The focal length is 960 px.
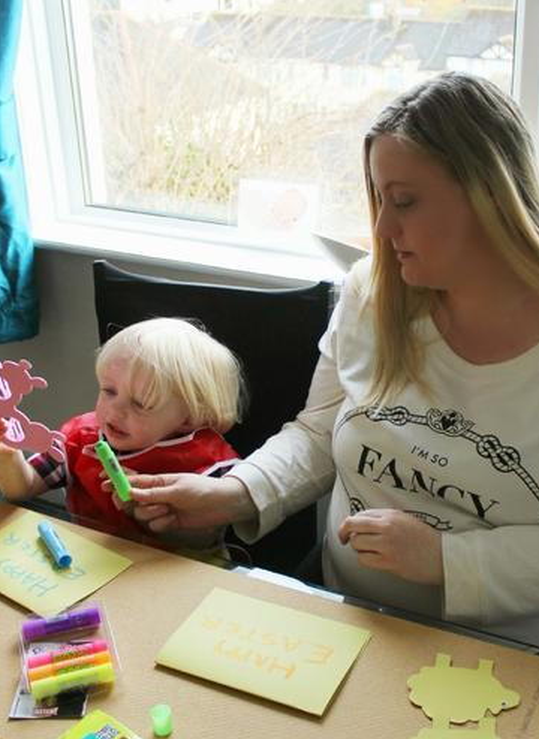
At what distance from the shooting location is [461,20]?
1953 millimetres

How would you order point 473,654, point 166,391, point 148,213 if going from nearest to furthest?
point 473,654, point 166,391, point 148,213

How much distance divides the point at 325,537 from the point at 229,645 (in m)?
0.48

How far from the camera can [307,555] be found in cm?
167

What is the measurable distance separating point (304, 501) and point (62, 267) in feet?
3.92

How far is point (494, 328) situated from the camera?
1286 millimetres

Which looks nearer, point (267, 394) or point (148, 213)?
point (267, 394)

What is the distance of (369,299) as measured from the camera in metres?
1.42

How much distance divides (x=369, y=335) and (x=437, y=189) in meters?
0.28

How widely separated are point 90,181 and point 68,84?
0.25 meters

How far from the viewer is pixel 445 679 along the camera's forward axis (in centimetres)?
99

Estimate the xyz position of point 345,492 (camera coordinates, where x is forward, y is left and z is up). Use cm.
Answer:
(141, -11, -18)

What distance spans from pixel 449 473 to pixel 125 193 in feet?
5.11

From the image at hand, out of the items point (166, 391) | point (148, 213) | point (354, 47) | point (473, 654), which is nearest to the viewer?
point (473, 654)

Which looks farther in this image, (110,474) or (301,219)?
(301,219)

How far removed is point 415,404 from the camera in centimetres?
131

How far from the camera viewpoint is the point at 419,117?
4.02 feet

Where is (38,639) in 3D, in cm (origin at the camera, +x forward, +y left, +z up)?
(108, 26, -30)

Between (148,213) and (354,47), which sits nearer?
(354,47)

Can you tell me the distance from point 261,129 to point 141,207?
1.44ft

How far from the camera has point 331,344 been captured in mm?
1486

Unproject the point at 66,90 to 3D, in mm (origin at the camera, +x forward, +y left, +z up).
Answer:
(2493, 524, 721)

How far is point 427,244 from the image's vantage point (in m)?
1.25
